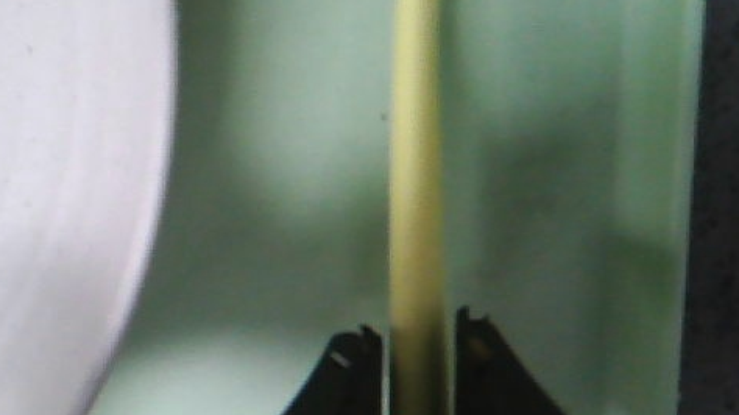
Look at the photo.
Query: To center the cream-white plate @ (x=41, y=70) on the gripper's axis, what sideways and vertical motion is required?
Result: left by 6.3 centimetres / up by 4.2 centimetres
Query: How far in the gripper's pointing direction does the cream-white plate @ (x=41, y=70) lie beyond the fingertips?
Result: 2.7 centimetres
